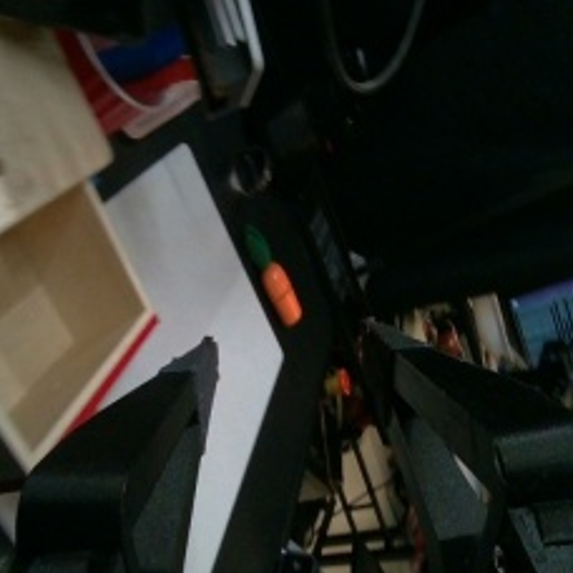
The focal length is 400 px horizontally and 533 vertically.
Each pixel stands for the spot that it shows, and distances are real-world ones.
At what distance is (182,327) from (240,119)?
0.300m

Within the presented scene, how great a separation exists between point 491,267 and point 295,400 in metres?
0.354

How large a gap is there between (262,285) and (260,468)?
0.608 ft

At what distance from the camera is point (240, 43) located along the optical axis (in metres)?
0.233

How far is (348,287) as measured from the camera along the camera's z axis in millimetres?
760

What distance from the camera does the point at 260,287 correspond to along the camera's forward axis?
0.549 m

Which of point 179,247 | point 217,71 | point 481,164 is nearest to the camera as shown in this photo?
point 217,71

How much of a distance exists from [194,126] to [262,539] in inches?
15.15

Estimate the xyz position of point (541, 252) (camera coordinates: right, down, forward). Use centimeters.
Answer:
(38.0, -3.8, 58.6)

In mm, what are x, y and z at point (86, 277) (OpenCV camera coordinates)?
(-138, -5, 270)

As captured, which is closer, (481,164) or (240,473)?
(240,473)

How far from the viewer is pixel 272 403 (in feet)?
1.682

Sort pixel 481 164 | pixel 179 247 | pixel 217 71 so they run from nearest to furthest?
pixel 217 71
pixel 179 247
pixel 481 164

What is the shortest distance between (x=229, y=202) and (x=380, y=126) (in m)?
0.297

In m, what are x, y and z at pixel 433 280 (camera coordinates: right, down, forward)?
(0.256, -0.008, 0.688)

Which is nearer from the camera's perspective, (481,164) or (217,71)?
(217,71)

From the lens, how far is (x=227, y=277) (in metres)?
0.491

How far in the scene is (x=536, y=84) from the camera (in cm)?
56.1

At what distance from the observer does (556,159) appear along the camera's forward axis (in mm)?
567

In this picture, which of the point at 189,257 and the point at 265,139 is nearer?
the point at 189,257

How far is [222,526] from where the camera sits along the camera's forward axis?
0.396m

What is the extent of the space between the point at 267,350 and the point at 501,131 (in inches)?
16.95

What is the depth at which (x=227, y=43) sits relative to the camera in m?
0.234
